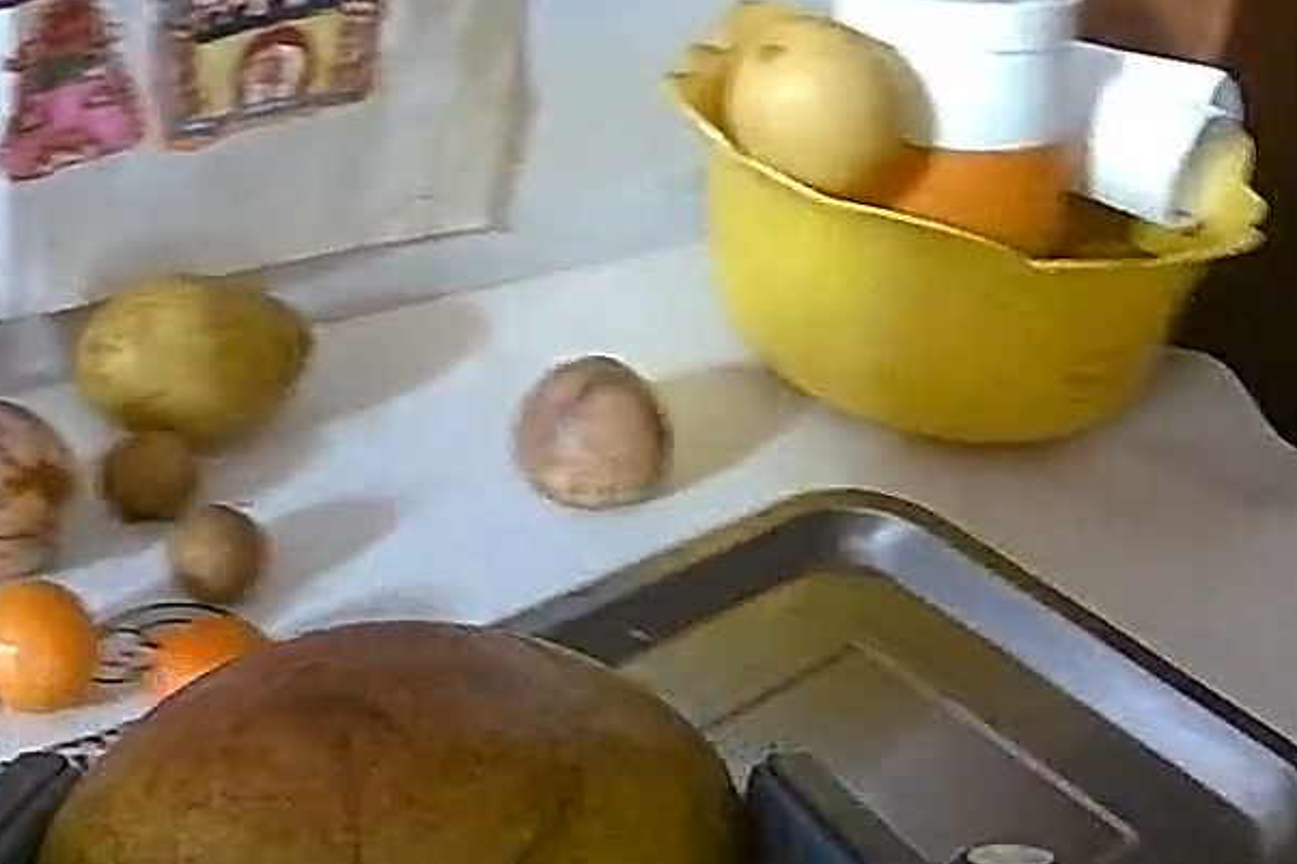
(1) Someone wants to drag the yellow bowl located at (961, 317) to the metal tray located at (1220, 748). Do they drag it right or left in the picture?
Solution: right
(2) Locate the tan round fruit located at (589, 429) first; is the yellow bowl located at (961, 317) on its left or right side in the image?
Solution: right
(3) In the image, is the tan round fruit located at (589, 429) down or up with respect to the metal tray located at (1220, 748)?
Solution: up
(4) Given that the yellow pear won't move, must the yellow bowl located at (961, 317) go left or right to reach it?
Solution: left
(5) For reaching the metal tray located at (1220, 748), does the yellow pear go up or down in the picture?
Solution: down
